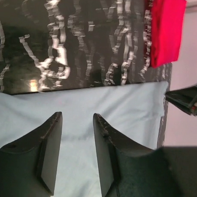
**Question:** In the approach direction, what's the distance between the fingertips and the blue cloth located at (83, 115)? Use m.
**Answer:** 0.090

